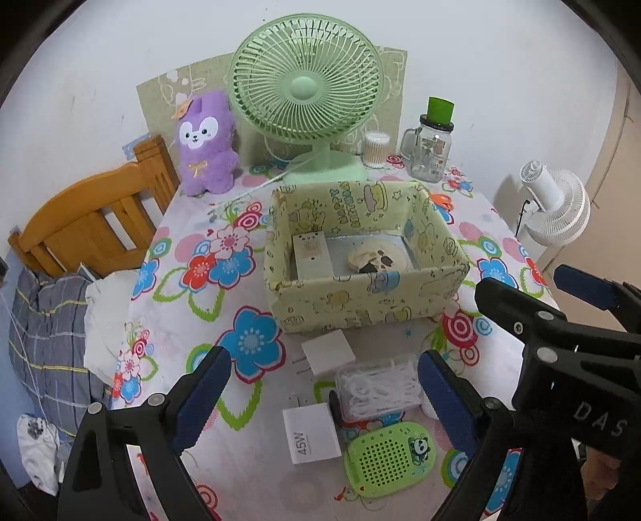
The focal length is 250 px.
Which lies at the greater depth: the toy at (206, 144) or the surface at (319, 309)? The toy at (206, 144).
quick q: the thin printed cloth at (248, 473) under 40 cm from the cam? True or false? True.
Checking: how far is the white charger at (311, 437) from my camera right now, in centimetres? 19.0 cm.
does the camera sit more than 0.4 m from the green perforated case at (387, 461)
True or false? False.
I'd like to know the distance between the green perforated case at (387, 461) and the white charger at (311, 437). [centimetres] 8.1 cm.
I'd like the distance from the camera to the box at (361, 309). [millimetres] 238 mm.
